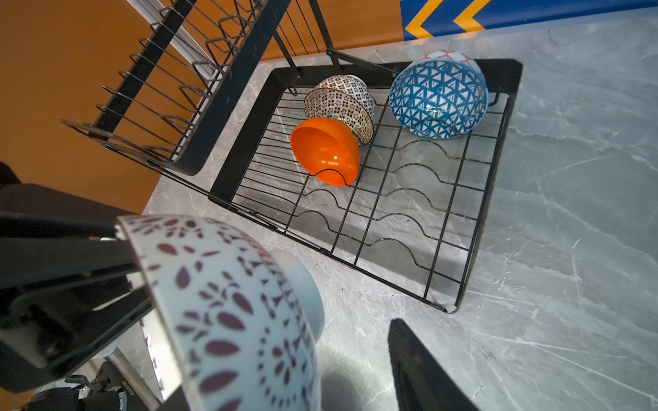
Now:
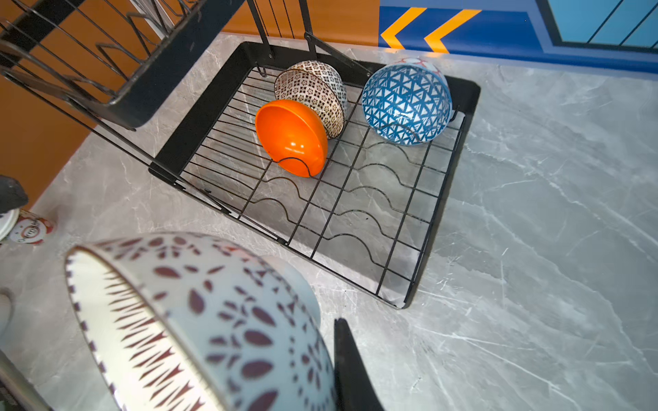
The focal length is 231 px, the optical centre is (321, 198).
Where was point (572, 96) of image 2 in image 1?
[656, 44]
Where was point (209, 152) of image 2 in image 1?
[255, 174]
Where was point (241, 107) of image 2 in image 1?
[278, 128]
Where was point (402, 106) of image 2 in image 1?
[434, 99]
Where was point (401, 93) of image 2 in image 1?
[431, 87]
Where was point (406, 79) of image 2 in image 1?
[435, 72]
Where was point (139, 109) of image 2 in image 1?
[194, 161]
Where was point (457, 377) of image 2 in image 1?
[526, 386]
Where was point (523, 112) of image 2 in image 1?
[585, 78]
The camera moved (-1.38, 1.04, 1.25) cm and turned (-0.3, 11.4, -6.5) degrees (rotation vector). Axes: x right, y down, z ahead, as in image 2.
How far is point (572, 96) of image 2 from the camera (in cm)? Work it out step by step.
In image 1: (656, 44)
Lens distortion: small, but non-square pixels can throw off triangulation
Depth by eye ~ 33.9 cm
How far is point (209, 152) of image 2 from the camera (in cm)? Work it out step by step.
In image 1: (255, 174)
Lens distortion: small
Corrected for the turn = (255, 174) rotated by (0.3, -11.4, 6.5) degrees = (205, 160)
Parallax in y = 160 - 152 = 8 px, too small to triangulate
Depth by eye ~ 43.4 cm
